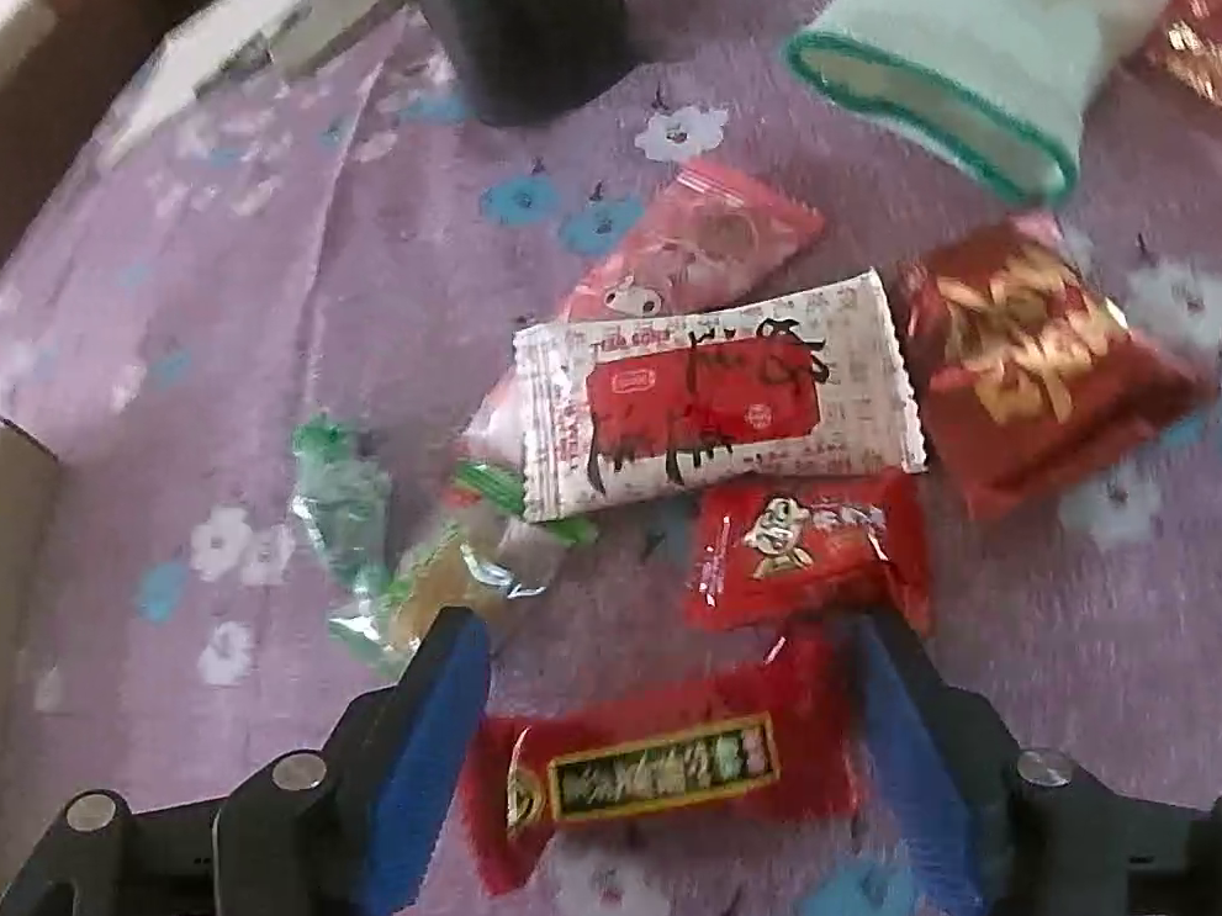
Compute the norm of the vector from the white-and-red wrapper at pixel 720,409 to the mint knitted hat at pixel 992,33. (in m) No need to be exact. Somewhere around 0.11 meters.
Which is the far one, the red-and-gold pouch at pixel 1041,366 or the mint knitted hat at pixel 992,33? That would be the mint knitted hat.
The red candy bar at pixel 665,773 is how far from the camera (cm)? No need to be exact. 11 centimeters from the camera.
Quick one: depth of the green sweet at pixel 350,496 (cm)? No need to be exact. Somewhere near 16 centimeters.
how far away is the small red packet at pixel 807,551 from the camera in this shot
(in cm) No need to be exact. The depth is 12 centimeters.
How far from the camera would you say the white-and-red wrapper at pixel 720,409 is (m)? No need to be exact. 0.14 meters or so.
